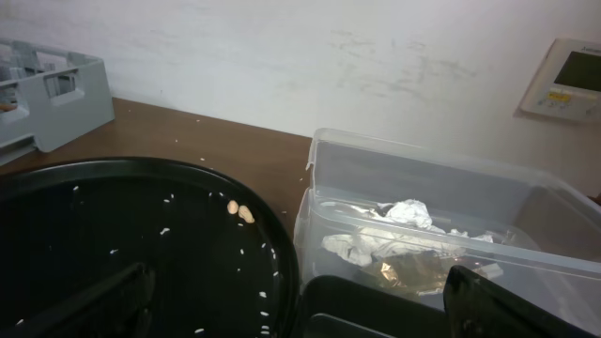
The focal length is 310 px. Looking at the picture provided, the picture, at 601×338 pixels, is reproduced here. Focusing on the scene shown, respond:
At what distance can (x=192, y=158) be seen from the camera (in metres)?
0.480

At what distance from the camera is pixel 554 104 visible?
0.533m

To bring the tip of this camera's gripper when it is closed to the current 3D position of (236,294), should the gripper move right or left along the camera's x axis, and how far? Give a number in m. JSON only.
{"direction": "left", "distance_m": 0.055}

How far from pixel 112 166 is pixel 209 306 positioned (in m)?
0.236

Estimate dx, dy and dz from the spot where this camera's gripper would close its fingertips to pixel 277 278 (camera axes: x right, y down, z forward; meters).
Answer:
(-0.019, 0.068, 0.188)

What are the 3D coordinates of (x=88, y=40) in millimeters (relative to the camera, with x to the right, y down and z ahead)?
(-411, -250, 593)

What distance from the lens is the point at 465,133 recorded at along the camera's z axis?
589mm

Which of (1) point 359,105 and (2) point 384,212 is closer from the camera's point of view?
(2) point 384,212

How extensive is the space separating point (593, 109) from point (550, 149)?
3.56 inches

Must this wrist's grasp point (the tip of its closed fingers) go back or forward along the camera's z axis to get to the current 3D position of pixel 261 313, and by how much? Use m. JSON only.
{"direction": "forward", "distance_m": 0.164}

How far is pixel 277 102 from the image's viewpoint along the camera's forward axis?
60.6cm

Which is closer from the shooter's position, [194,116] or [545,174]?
[545,174]

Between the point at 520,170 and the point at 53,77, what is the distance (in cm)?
65.2

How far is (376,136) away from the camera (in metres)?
0.615

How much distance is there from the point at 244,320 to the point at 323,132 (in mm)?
232

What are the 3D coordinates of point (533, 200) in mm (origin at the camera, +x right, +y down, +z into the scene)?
(306, 42, 391)

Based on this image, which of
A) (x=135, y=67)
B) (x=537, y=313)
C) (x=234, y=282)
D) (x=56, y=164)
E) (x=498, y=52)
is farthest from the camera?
(x=135, y=67)

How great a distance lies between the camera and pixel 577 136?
562 millimetres

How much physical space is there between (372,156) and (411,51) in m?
0.253

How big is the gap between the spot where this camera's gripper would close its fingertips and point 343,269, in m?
0.197

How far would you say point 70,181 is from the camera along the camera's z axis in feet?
1.180

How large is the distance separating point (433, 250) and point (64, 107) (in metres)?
0.517

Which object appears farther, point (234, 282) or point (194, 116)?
point (194, 116)

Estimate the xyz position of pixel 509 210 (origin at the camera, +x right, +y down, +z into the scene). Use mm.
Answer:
(293, 59, 419)

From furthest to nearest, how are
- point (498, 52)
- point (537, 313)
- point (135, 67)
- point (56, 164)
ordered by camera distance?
1. point (135, 67)
2. point (498, 52)
3. point (56, 164)
4. point (537, 313)

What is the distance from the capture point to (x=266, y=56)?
56.6cm

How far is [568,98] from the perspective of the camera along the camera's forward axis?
525 millimetres
